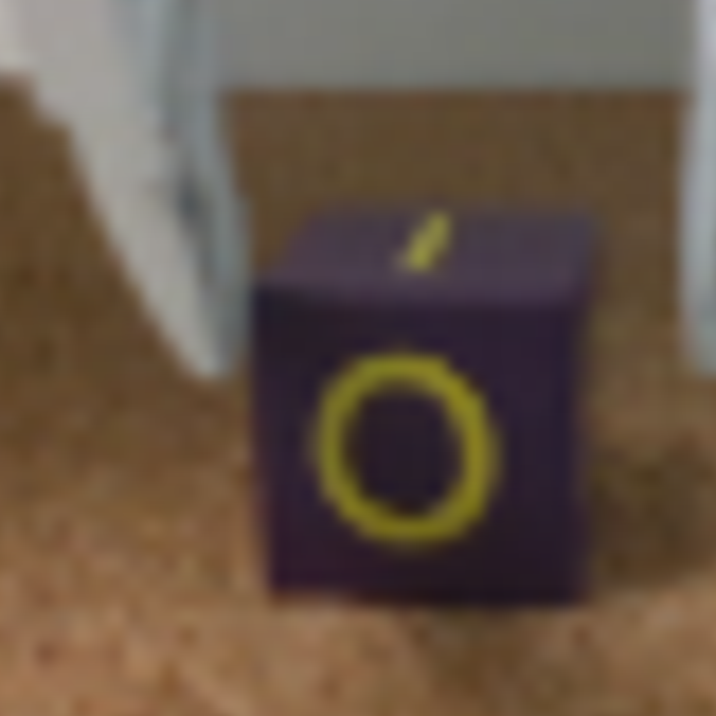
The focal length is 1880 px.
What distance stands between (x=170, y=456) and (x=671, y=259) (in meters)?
0.110

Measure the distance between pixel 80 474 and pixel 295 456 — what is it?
5.3 cm

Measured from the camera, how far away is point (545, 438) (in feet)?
0.640

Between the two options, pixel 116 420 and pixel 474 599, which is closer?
pixel 474 599

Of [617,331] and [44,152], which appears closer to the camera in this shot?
[617,331]

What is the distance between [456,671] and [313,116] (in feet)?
0.836

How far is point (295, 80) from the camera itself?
46.2 cm

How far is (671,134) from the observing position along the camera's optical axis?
0.404 meters

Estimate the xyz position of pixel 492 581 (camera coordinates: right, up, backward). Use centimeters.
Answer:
(1.4, -2.4, -20.2)

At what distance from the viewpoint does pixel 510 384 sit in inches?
7.60

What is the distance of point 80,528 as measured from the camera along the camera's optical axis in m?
0.231

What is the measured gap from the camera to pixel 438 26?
1.489 ft

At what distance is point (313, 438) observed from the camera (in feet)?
0.655

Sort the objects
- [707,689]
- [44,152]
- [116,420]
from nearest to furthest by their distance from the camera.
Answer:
1. [707,689]
2. [116,420]
3. [44,152]

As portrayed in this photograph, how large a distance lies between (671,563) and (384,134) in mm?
216

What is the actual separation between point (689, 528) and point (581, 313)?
1.64 inches

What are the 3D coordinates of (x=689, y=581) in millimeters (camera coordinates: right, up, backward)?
(37, -25, -210)

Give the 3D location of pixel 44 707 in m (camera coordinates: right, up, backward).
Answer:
(-0.031, -0.035, -0.193)

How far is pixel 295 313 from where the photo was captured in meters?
0.195

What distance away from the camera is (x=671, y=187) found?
0.364m

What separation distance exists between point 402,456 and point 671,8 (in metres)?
0.274

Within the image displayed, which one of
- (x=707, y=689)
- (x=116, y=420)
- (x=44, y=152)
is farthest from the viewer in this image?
(x=44, y=152)

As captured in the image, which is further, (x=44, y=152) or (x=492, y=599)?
(x=44, y=152)
